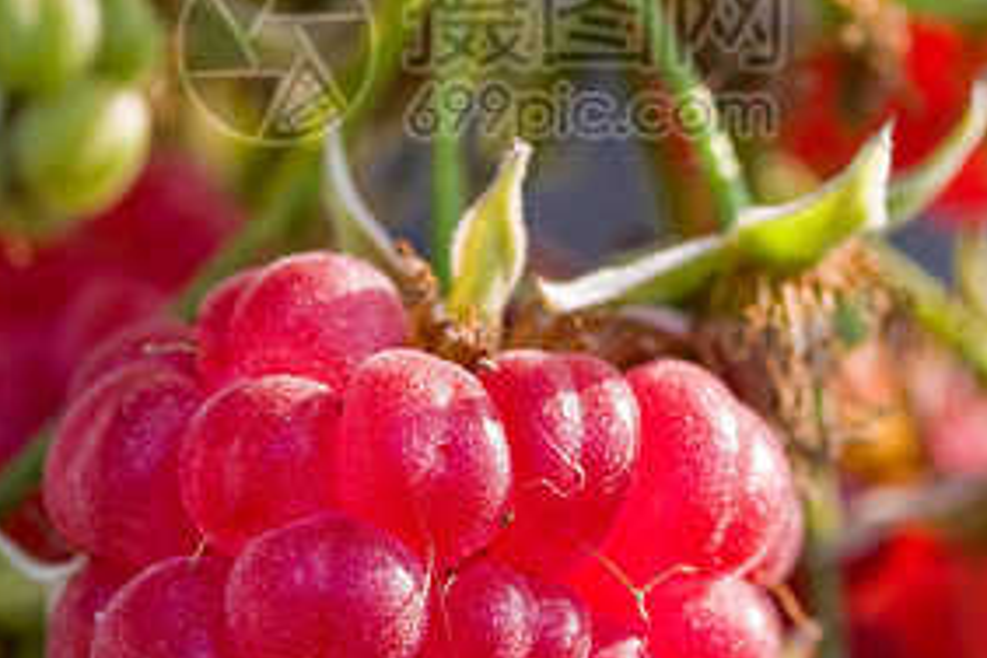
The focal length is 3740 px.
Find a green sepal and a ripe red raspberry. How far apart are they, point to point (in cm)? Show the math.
Green sepal: at (743, 243), depth ≈ 11.2 cm
Ripe red raspberry: at (404, 603), depth ≈ 9.9 cm
Offset in the image plane ≈ 1.3 cm
Depth offset = 11.2 - 9.9 = 1.3 cm
Total distance = √(offset in the image plane² + depth offset²) = √(1.3² + 1.3²) = 1.8 cm
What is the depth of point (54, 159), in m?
0.124
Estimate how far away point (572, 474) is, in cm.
10.1
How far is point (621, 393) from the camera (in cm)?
10.3
